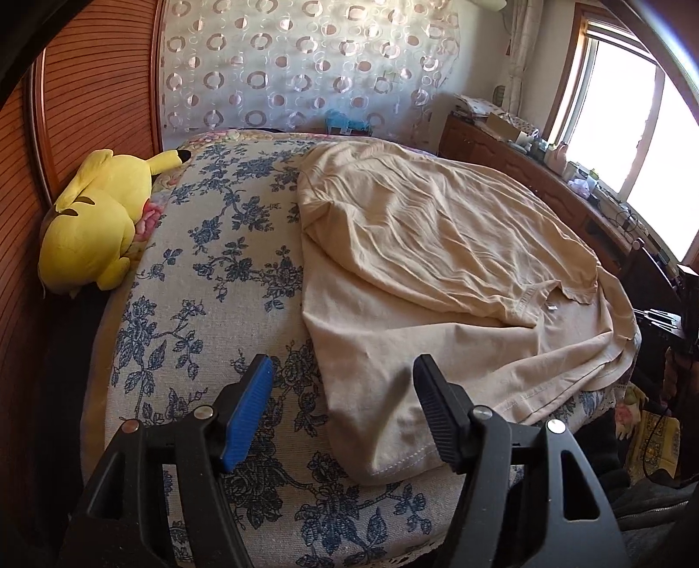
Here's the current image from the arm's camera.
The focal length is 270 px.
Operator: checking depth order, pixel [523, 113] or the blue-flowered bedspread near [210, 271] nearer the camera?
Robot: I'd say the blue-flowered bedspread near [210, 271].
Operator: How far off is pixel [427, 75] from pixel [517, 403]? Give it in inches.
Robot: They're about 88.8 inches apart.
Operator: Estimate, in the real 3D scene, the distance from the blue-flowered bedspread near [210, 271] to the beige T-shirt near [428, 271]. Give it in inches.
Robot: Somewhere around 6.1 inches.
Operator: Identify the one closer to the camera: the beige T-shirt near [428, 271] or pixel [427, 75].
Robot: That's the beige T-shirt near [428, 271].
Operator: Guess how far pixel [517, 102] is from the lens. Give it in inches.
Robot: I'd estimate 53.4 inches.
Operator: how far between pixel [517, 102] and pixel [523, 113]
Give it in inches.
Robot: It comes to 4.1 inches.
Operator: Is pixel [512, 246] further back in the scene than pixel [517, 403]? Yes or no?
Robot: yes
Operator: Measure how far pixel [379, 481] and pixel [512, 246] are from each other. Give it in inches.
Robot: I'd say 10.1 inches.
